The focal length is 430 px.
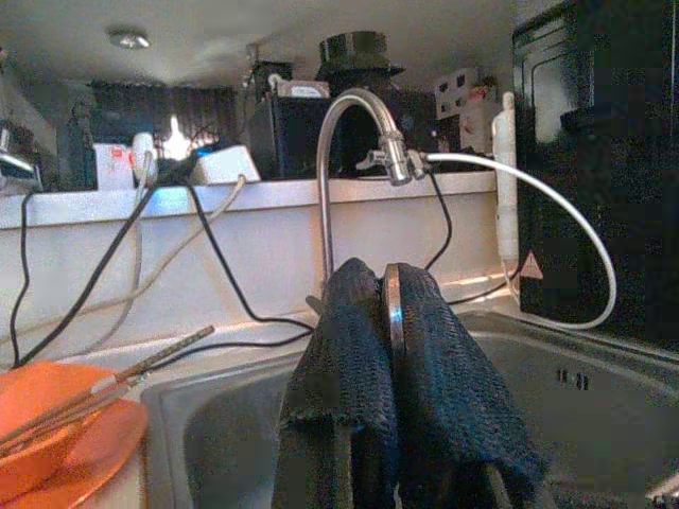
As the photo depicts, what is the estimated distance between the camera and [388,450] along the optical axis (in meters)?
0.06

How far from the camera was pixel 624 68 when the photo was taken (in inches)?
19.46

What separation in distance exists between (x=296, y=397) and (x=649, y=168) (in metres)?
0.57

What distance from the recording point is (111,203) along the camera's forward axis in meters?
0.51

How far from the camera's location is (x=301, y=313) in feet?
2.11

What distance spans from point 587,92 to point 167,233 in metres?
0.56

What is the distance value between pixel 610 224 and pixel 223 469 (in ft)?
1.79

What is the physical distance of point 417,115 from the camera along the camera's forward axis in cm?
76.6

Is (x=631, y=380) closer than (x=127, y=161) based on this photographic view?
Yes

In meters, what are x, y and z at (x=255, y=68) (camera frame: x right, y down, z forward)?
(-0.170, -0.363, 0.821)

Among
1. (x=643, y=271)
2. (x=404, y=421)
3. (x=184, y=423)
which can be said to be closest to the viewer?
(x=404, y=421)

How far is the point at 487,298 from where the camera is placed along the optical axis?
30.79 inches

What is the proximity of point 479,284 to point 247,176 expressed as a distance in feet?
1.56

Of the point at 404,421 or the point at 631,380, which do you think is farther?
the point at 631,380

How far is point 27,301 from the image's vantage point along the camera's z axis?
0.49m

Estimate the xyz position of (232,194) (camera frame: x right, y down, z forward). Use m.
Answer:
(-0.134, -0.075, 0.519)

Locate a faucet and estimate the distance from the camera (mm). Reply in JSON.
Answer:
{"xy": [396, 159], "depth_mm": 425}

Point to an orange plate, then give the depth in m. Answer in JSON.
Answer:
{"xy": [73, 471], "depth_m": 0.346}

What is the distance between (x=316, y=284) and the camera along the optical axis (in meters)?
0.66
